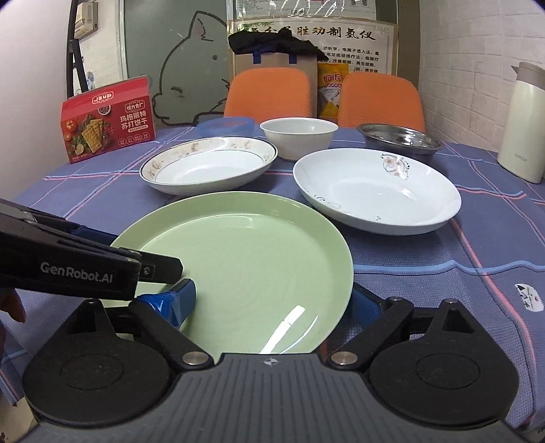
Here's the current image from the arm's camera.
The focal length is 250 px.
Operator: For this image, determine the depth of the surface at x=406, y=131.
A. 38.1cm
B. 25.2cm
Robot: A
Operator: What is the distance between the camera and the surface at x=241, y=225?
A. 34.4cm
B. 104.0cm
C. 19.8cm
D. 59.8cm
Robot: C
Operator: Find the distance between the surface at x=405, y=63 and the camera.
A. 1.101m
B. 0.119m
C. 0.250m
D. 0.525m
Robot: A
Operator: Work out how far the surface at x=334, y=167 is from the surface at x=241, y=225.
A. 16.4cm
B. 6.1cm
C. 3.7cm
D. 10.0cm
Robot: A
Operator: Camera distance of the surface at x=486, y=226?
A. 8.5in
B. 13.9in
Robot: A
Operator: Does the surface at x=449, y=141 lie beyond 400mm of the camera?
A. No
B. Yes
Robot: B
